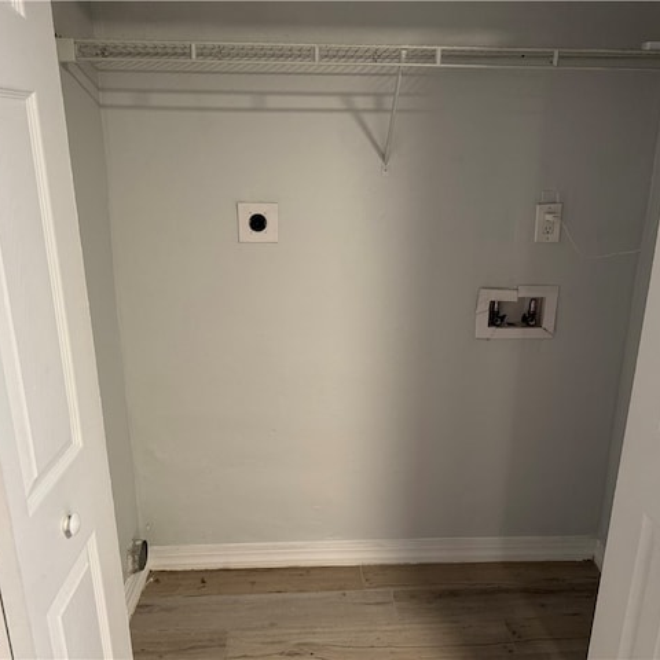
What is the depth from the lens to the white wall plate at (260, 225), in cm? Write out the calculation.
Edges: (237, 222), (278, 222)
Real span parallel to the image plane ≈ 12.9 cm
Span in the image = 278 - 237 = 41 px
Focal length ≈ 590 px
Distance from the camera = focal length * real span / span in the image = 590 * 12.9 / 41 = 185.6 cm
